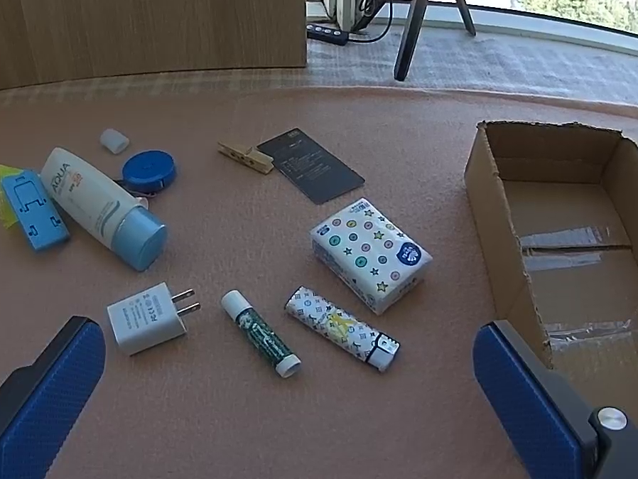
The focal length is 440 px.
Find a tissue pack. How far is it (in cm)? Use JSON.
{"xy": [371, 254], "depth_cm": 29.7}
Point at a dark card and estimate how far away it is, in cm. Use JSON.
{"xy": [310, 165], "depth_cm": 40.0}
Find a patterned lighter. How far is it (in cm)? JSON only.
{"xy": [342, 329], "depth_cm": 27.9}
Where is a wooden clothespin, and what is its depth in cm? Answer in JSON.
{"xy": [246, 157], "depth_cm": 39.8}
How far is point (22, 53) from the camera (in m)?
0.52
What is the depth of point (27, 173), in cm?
35.3
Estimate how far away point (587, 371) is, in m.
0.24
